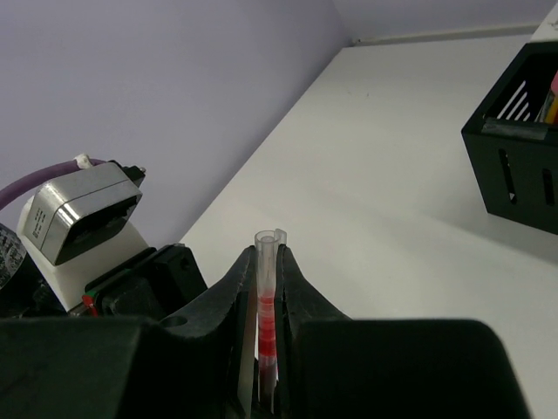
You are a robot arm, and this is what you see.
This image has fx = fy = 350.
Q1. If I'm looking through this camera, how far away is the black box at (514, 148)? Use inches.
A1. 10.4

Q2. Looking at this photo, is the surface at (486, 88) or the surface at (128, 205) farther from where the picture was taken?
A2. surface at (486, 88)

Q3. how far away is the surface at (308, 51) from the black box at (514, 148)
Use inches.
A3. 22.9

Q4. whats closer to the camera the surface at (35, 257) or the surface at (17, 141)
A4. surface at (35, 257)

Q5. Length of the straight line joining the surface at (509, 218) and the surface at (35, 257)? Use inches.
A5. 15.8

Q6. Determine whether the surface at (447, 196) is located at a distance greater than 20 inches from the camera. Return a boolean.
A6. False

